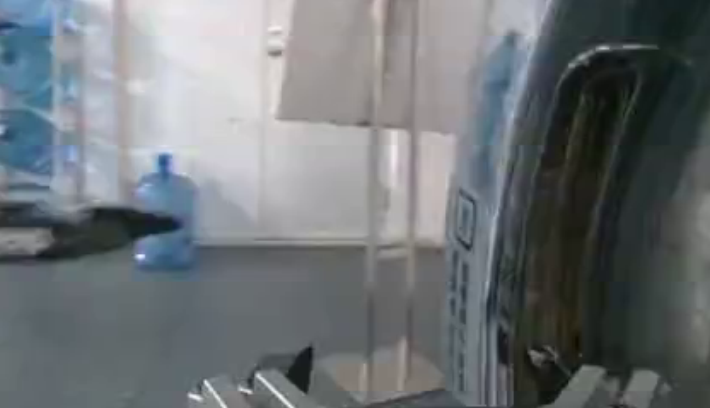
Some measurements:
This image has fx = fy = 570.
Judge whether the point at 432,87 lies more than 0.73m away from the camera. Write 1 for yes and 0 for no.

1

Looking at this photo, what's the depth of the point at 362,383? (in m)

Roughly 1.35m from the viewpoint.

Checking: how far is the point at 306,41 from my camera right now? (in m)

Around 1.21m.

